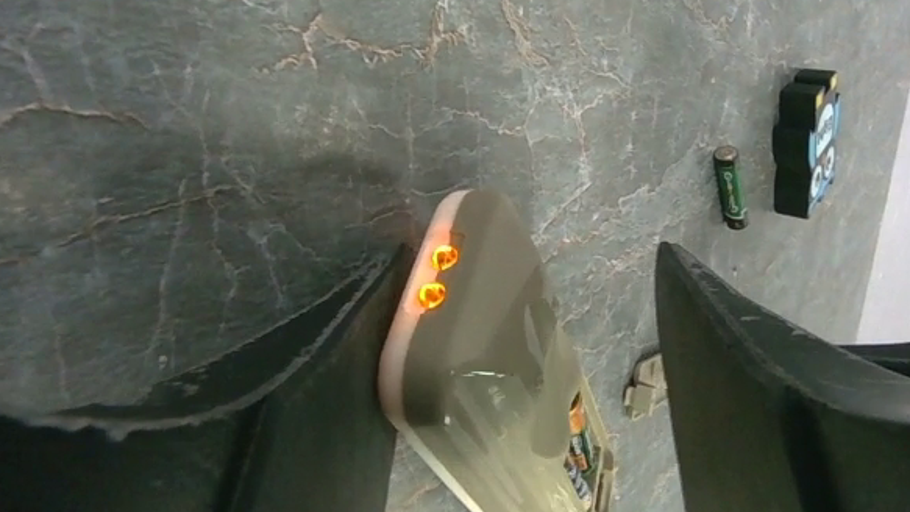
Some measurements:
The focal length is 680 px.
<question>The green battery at 728,156 sideways from the fingers: how far? Use centimeters.</question>
<answer>8.0 right</answer>
<question>Is the green battery at 728,156 beyond where the jaws end up after a 20 centimeters advance along their pointing direction? Reply YES or NO.</question>
<answer>NO</answer>
